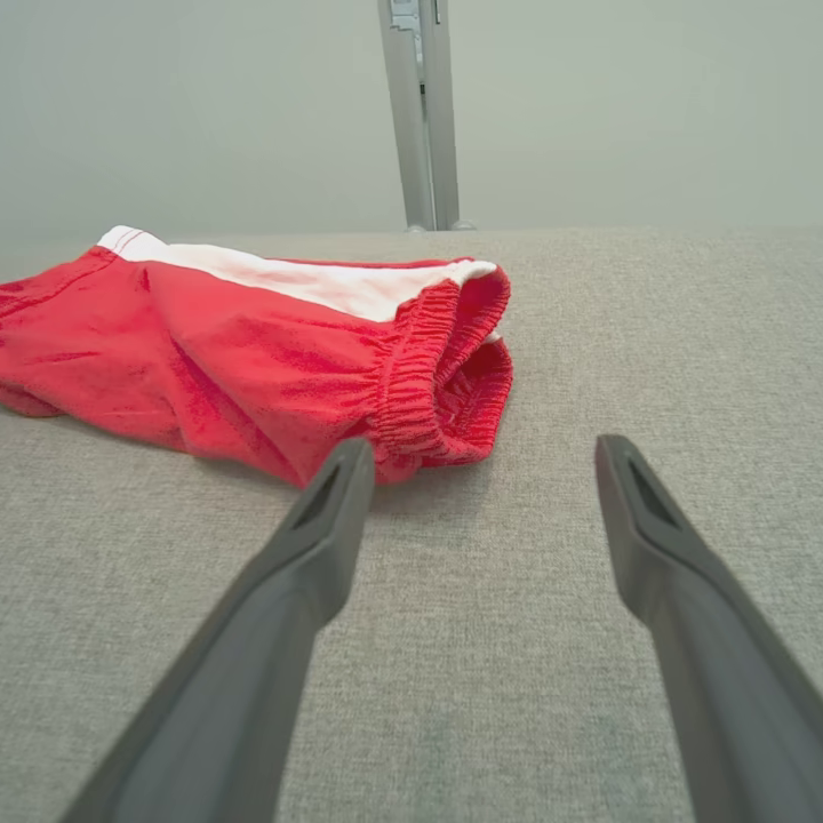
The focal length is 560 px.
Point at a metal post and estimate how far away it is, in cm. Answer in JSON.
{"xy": [413, 116], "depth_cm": 56.5}
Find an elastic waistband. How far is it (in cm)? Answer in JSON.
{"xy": [417, 376], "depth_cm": 17.5}
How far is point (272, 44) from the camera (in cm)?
53.8
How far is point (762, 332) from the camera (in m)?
0.292
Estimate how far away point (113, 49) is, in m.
0.550
